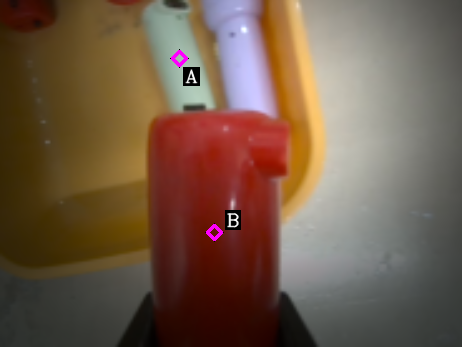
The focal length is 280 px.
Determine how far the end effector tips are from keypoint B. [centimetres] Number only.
4.9
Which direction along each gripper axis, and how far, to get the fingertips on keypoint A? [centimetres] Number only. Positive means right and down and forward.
[-3.0, -5.2, 14.7]
